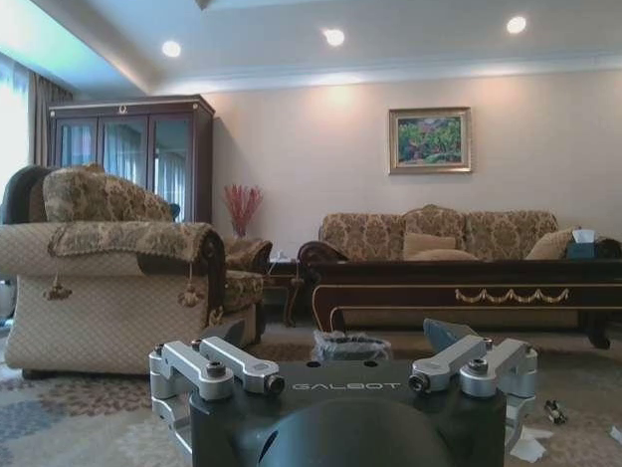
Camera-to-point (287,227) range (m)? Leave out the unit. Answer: 3.97
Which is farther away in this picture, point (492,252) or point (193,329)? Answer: point (492,252)
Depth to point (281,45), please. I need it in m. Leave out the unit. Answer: 3.71
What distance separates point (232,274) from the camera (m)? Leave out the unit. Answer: 1.94
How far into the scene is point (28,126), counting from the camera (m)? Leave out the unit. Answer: 3.81
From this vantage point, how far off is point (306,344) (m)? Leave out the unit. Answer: 2.46
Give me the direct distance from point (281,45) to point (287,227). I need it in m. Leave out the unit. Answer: 1.74
